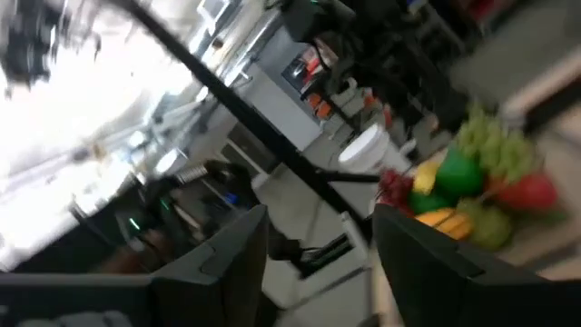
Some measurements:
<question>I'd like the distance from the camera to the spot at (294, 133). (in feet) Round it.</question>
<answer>19</answer>
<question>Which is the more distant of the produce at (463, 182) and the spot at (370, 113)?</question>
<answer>spot at (370, 113)</answer>
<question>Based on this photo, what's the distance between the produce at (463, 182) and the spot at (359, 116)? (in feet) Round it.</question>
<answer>8</answer>
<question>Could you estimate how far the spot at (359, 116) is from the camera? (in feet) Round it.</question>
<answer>9</answer>
